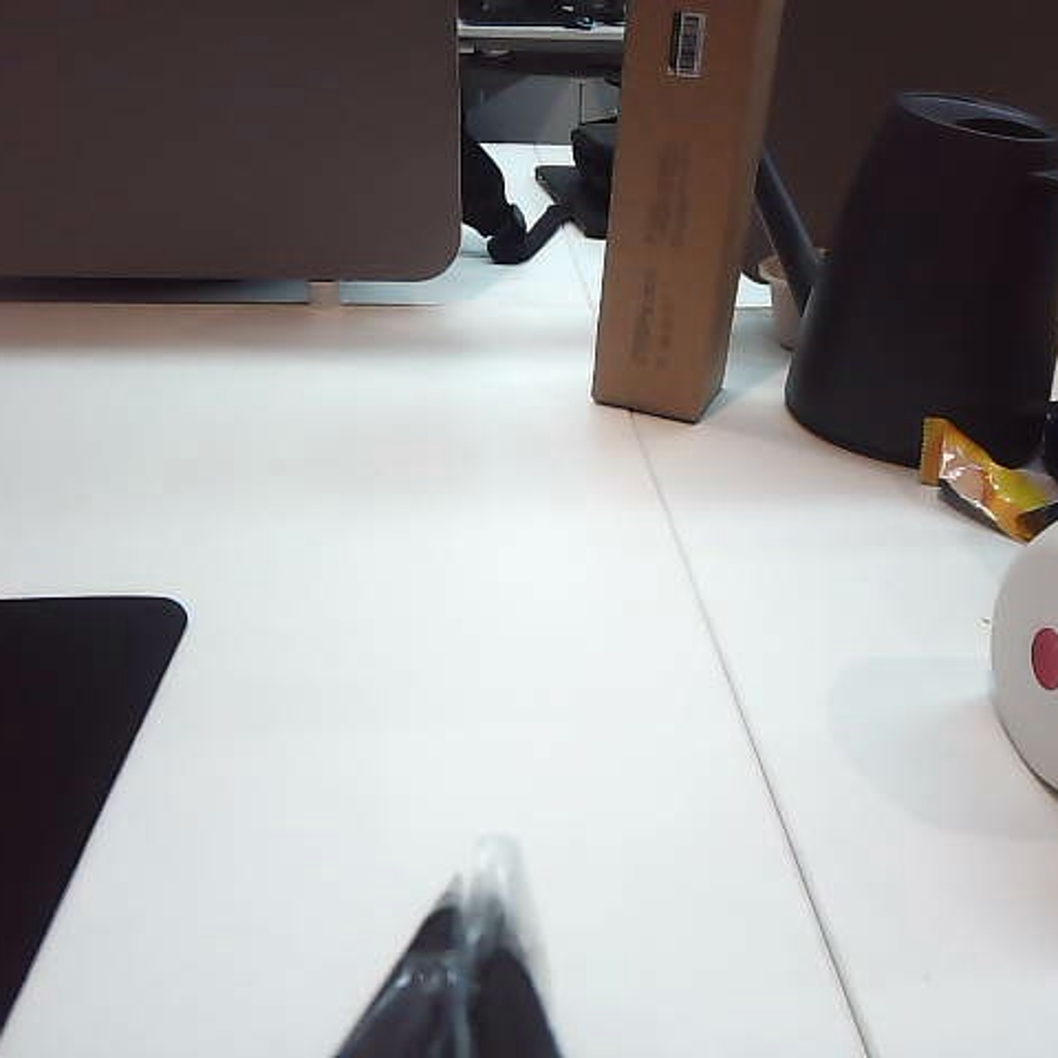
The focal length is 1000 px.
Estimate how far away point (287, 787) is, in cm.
31.5
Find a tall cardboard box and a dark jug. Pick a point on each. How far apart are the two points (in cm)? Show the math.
Tall cardboard box: at (699, 56), depth ≈ 49.8 cm
Dark jug: at (931, 309), depth ≈ 51.8 cm
Offset in the image plane ≈ 17.2 cm
Depth offset = 51.8 - 49.8 = 2.0 cm
Straight-line distance = √(offset in the image plane² + depth offset²) = √(17.2² + 2.0²) = 17.3 cm
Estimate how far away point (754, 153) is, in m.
0.543
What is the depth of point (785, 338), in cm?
71.1
